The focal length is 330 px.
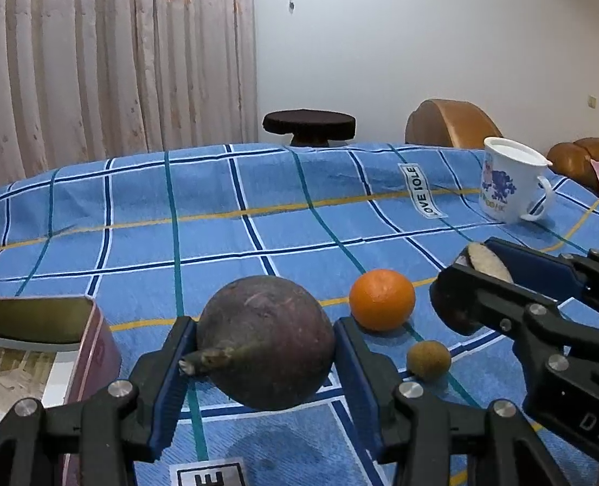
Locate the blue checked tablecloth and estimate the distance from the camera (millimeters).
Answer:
(205, 245), 313 millimeters

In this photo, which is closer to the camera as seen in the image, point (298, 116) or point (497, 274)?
point (497, 274)

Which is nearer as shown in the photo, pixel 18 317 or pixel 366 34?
pixel 18 317

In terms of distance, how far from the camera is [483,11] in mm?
1787

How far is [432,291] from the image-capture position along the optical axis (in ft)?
0.450

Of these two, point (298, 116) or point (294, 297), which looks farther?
point (298, 116)

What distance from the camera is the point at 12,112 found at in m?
0.657

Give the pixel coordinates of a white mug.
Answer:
(511, 180)

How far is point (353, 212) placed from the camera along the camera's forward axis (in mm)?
383

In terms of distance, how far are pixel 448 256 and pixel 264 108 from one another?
2.489 metres

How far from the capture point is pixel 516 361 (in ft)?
0.631

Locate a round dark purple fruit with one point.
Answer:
(266, 343)

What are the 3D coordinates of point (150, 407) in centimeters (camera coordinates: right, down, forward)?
(-3.5, 4.0, 6.8)

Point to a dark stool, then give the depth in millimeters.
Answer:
(309,126), 1983 millimeters

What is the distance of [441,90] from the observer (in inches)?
86.50

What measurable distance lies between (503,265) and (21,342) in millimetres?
306

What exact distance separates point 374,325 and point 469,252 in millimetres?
101

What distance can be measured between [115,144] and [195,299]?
1.267 m

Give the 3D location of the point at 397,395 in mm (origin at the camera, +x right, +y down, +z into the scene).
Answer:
(26, 39, 77)

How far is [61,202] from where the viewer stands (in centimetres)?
32.3

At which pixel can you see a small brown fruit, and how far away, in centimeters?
(429, 359), 18.1 centimeters

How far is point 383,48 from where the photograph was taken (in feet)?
7.046
